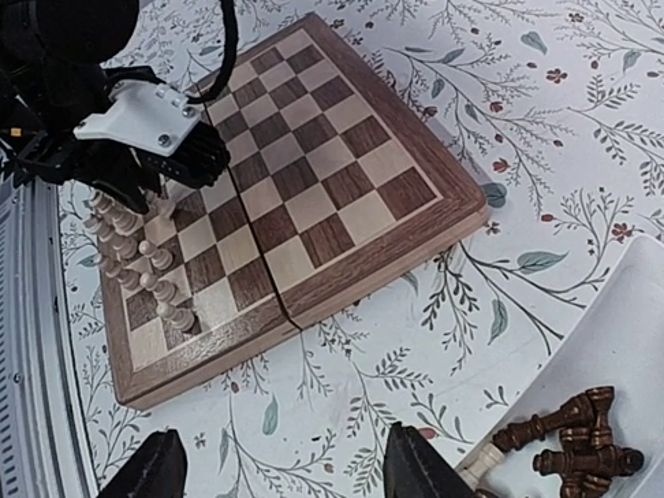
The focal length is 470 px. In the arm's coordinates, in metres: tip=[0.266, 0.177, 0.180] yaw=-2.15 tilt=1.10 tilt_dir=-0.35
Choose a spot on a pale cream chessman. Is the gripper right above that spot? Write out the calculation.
Pale cream chessman: pixel (161, 290)
Going straight down, the gripper lands at: (410, 471)
Offset right in the picture ≈ -0.155 m
Offset up in the picture ≈ 0.133 m
Picture right, in the arm's axes = (cos(yaw), sin(yaw)) = (cos(-2.15), sin(-2.15)) = (-0.547, -0.837)
Picture up, in the arm's axes = (-sin(yaw), cos(yaw)) = (0.837, -0.547)
Move = offset right × picture right + offset up × picture up = -0.155 × (-0.547, -0.837) + 0.133 × (0.837, -0.547) = (0.196, 0.057) m
New position = tip + move = (0.266, 0.177) + (0.196, 0.057) = (0.462, 0.234) m
Length of the move = √(0.196² + 0.057²) = 0.204 m
Lined up (within 0.02 m)? 0.204 ≥ 0.02, so no
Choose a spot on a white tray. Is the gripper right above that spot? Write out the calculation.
White tray: pixel (620, 345)
Going straight down, the gripper lands at: (410, 471)
Offset right in the picture ≈ 0.130 m
Offset up in the picture ≈ 0.044 m
Picture right, in the arm's axes = (cos(yaw), sin(yaw)) = (cos(-2.15), sin(-2.15)) = (-0.547, -0.837)
Picture up, in the arm's axes = (-sin(yaw), cos(yaw)) = (0.837, -0.547)
Move = offset right × picture right + offset up × picture up = 0.130 × (-0.547, -0.837) + 0.044 × (0.837, -0.547) = (-0.034, -0.133) m
New position = tip + move = (0.266, 0.177) + (-0.034, -0.133) = (0.232, 0.044) m
Length of the move = √((-0.034)² + (-0.133)²) = 0.137 m
Lined up (within 0.02 m)? 0.137 ≥ 0.02, so no
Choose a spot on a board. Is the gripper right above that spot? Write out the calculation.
Board: pixel (338, 194)
Going straight down, the gripper lands at: (410, 471)
Offset right in the picture ≈ -0.021 m
Offset up in the picture ≈ 0.180 m
Picture right, in the arm's axes = (cos(yaw), sin(yaw)) = (cos(-2.15), sin(-2.15)) = (-0.547, -0.837)
Picture up, in the arm's axes = (-sin(yaw), cos(yaw)) = (0.837, -0.547)
Move = offset right × picture right + offset up × picture up = -0.021 × (-0.547, -0.837) + 0.180 × (0.837, -0.547) = (0.162, -0.081) m
New position = tip + move = (0.266, 0.177) + (0.162, -0.081) = (0.428, 0.096) m
Length of the move = √(0.162² + (-0.081)²) = 0.181 m
Lined up (within 0.02 m)? 0.181 ≥ 0.02, so no
